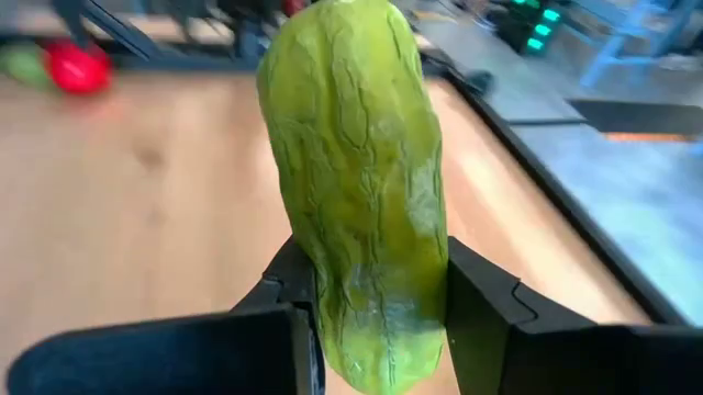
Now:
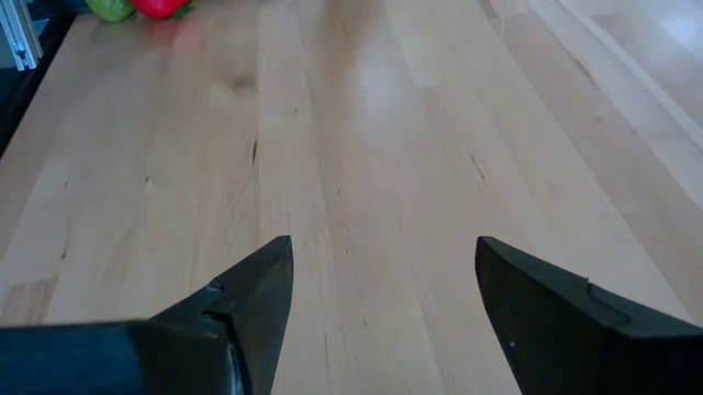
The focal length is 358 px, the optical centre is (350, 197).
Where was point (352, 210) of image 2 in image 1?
[234, 268]
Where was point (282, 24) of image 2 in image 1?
[194, 114]
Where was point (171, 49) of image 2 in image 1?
[88, 120]
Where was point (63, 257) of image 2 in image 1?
out of view
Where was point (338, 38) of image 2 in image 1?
[239, 133]
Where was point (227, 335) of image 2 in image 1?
on the gripper
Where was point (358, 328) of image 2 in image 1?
hidden
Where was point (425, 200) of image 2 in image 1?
hidden
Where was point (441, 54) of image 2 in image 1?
hidden
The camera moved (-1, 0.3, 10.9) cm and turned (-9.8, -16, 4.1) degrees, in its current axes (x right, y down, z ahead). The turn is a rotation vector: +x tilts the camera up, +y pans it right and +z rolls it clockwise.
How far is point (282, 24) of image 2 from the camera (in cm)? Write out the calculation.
Same point in image 1: (194, 114)
Lens distortion: small
With the camera's turn undone = (194, 114) rotated by (9.8, 16, -4.1) degrees = (290, 63)
Parallax in y = 63 - 24 = 39 px
Pixels from centre = 63 - 197 = -134 px
Depth = (focal length * move down - pixels from centre * move ahead) / parallax = (358 * 0.3 - (-134) * 10.9) / 39 = (107.4 - (-1460.6)) / 39 = 1568 / 39 = 40.2 cm
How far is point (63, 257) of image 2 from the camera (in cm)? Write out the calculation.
Same point in image 1: out of view, so can't triangulate
Estimated depth ≈ 25.1 cm
